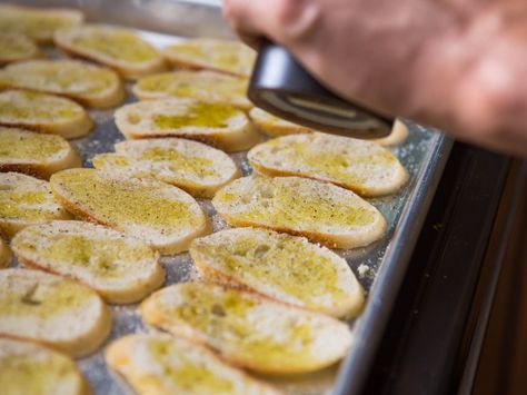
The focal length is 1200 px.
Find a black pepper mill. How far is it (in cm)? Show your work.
Position in the image: (308, 98)
Endpoints: (254, 68), (384, 136)
Size in pixels = √((384 - 254)² + (136 - 68)²) = 147 px
Real size ≈ 5.8 cm
Depth = focal length · real size / size in pixels = 1200 · 5.8 / 147 = 47.3 cm
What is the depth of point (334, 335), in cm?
50.2
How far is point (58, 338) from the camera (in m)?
0.492
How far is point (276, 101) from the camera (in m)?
0.490
